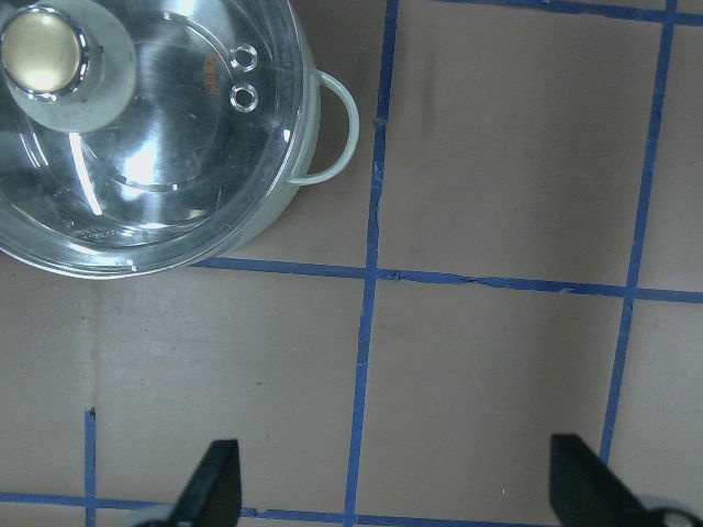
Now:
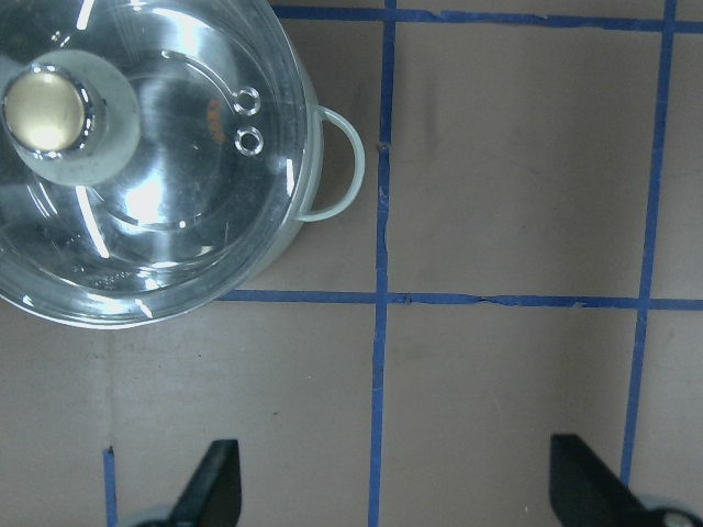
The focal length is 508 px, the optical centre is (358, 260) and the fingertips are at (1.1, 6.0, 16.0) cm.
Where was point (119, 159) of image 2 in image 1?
[112, 107]
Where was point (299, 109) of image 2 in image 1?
[296, 70]
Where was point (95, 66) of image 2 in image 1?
[94, 13]
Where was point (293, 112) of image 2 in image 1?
[290, 73]
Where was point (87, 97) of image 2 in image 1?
[84, 41]
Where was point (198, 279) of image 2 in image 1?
[187, 236]
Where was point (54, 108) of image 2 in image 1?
[50, 49]
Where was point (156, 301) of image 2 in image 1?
[144, 256]
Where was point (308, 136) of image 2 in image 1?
[303, 98]
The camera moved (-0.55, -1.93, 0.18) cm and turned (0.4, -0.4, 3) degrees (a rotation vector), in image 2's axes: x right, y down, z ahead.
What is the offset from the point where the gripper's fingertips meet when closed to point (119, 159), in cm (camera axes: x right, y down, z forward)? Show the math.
In image 1: (112, 107)
Lens distortion: small
Without the rotation = (112, 107) rotated by (-0.4, 0.4, -3) degrees = (109, 124)
Parallax in y = 124 - 159 = -35 px
Pixels from centre = 124 - 260 = -136 px
Depth = (focal length * move down - pixels from centre * move ahead) / parallax = (508 * (-1.93) - (-136) * 0.18) / (-35) = (-980.44 - (-24.48)) / (-35) = -955.96 / (-35) = 27.3 cm
Right of the camera = (x - centre x) * depth / focal length = (119 - 358) * 27.3 / 508 = -12.8 cm
Down from the camera = (y - centre y) * depth / focal length = (159 - 260) * 27.3 / 508 = -5.4 cm
From the fingertips = (right, down, depth) - fingertips = (-12.8, -5.4, 27.3) - (1.1, 6.0, 16.0) = (-13.9, -11.4, 11.3) cm
Between the fingers? no
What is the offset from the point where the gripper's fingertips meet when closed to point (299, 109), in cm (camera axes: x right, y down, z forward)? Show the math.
In image 1: (296, 70)
Lens distortion: small
Without the rotation = (296, 70) rotated by (-0.4, 0.4, -3) degrees = (290, 78)
Parallax in y = 78 - 109 = -31 px
Pixels from centre = 78 - 260 = -182 px
Depth = (focal length * move down - pixels from centre * move ahead) / parallax = (508 * (-1.93) - (-182) * 0.18) / (-31) = (-980.44 - (-32.76)) / (-31) = -947.68 / (-31) = 30.6 cm
Right of the camera = (x - centre x) * depth / focal length = (299 - 358) * 30.6 / 508 = -3.6 cm
Down from the camera = (y - centre y) * depth / focal length = (109 - 260) * 30.6 / 508 = -9.1 cm
From the fingertips = (right, down, depth) - fingertips = (-3.6, -9.1, 30.6) - (1.1, 6.0, 16.0) = (-4.7, -15.1, 14.6) cm
Between the fingers? no
